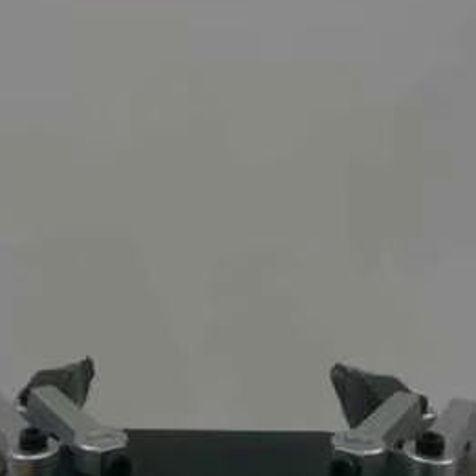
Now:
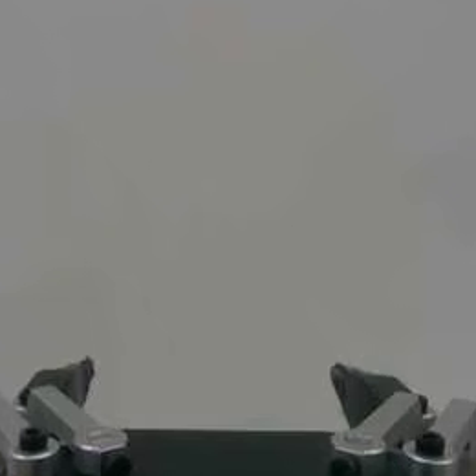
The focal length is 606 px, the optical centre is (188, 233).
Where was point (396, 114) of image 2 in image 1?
[427, 80]
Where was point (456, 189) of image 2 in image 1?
out of view
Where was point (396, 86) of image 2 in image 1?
[427, 52]
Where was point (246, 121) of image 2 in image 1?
[276, 92]
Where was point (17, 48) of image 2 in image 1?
[46, 26]
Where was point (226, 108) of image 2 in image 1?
[255, 80]
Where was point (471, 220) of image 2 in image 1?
out of view
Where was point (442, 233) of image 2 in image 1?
[475, 198]
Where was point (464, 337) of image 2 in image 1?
out of view
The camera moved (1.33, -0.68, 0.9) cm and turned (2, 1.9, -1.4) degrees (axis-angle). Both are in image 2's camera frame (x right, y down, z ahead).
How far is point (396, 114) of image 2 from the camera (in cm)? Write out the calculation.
In image 1: (427, 80)
Lens distortion: small
Corrected for the turn = (427, 80) rotated by (-2, -1.9, 1.4) degrees = (406, 110)
Shift in x = 406 - 396 = 10 px
Pixels from centre = 406 - 188 = 218 px
Depth = (focal length · move right - pixels from centre · move ahead) / shift = (606 · 1.33 - 218 · 0.9) / 10 = (805.98 - 196.2) / 10 = 609.78 / 10 = 61.0 cm
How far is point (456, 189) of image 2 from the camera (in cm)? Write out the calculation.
In image 1: out of view, so can't triangulate
Depth by eye ≈ 59.2 cm
